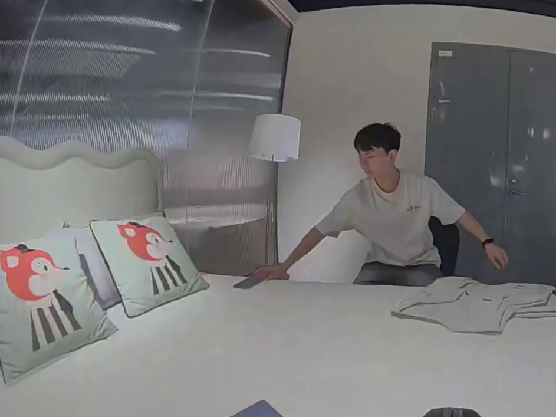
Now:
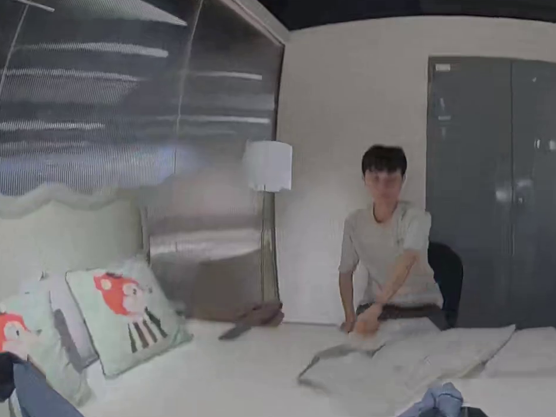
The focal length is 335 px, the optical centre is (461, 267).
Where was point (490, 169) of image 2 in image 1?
[486, 153]
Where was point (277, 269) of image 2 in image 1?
[278, 239]
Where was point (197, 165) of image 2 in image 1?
[209, 135]
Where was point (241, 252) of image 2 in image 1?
[245, 222]
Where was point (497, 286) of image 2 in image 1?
[489, 263]
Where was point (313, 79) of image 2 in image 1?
[320, 60]
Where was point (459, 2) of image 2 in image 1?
out of view
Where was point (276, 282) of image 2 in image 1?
[277, 251]
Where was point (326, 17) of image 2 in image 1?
[334, 1]
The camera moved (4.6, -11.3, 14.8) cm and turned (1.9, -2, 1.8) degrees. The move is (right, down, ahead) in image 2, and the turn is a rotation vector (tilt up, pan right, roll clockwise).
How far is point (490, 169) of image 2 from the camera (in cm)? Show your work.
In image 1: (486, 153)
Lens distortion: small
With the camera's turn undone = (486, 153) rotated by (-1.9, 2, -1.8) degrees = (494, 164)
Parallax in y = 164 - 169 = -5 px, too small to triangulate
Depth ~ 264.6 cm
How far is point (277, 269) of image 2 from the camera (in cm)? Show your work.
In image 1: (278, 239)
Lens distortion: too large to triangulate
Depth ~ 268.4 cm
